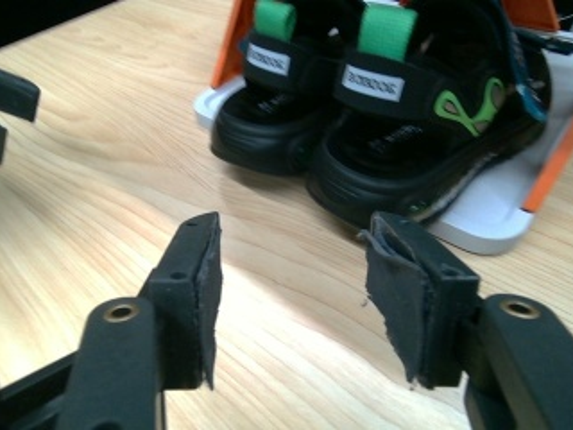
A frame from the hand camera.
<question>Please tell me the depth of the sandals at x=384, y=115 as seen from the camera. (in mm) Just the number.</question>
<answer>175</answer>
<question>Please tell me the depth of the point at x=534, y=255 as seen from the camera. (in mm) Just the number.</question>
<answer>206</answer>
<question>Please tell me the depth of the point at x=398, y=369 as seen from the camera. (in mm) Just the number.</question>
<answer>170</answer>
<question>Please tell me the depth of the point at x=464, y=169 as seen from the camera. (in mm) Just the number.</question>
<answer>199</answer>
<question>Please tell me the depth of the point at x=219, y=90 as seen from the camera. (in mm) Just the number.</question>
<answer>314</answer>
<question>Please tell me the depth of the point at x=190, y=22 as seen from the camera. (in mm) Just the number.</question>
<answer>442</answer>
